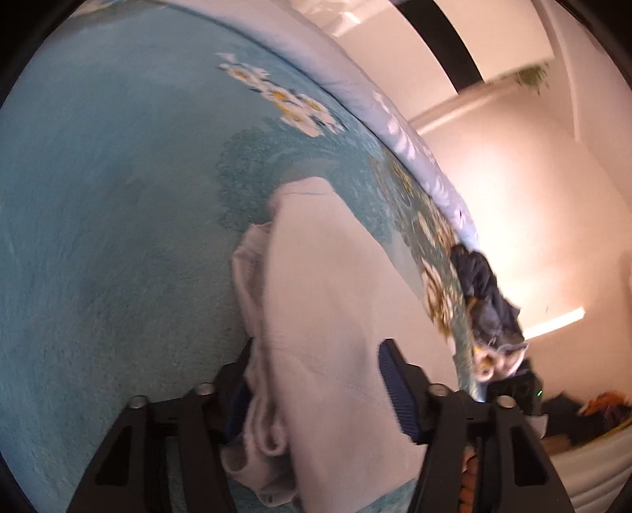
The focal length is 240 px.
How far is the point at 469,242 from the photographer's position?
893mm

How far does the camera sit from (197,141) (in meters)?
0.132

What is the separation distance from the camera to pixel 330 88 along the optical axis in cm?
37.6

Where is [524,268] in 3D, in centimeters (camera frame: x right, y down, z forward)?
(183.5, -4.2, 158.6)

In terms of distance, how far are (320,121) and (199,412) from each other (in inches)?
13.84

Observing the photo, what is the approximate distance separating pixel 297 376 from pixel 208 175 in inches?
4.96

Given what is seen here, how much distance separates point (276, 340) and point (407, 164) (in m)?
0.613

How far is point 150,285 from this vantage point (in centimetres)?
8.7

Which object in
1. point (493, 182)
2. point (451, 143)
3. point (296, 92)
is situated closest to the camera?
point (296, 92)

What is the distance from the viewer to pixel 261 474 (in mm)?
77

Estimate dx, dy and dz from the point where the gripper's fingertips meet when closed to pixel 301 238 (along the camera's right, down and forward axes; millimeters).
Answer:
(-11, -56, 15)

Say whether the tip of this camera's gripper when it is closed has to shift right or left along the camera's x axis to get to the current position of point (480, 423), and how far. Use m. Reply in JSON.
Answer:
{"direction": "right", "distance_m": 0.057}

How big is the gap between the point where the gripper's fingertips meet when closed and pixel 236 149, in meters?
0.144

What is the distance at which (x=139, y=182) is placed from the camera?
0.094 m

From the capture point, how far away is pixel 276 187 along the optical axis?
0.173 metres

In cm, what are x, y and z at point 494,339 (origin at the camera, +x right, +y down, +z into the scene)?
(40.6, 15.4, 43.7)

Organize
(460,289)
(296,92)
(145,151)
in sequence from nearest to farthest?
(145,151)
(296,92)
(460,289)

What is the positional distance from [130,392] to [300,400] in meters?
0.073

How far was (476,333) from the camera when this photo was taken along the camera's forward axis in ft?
1.569

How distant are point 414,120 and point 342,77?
5.455ft

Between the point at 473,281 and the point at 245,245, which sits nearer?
the point at 245,245

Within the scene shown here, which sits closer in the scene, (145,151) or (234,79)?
(145,151)

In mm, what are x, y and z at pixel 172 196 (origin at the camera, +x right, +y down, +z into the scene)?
(-79, -41, 108)

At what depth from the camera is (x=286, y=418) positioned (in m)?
0.088

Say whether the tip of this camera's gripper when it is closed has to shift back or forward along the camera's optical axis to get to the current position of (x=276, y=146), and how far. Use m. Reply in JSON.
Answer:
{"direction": "forward", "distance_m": 0.065}

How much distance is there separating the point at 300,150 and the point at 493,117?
3.562 m

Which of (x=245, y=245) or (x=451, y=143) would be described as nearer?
(x=245, y=245)
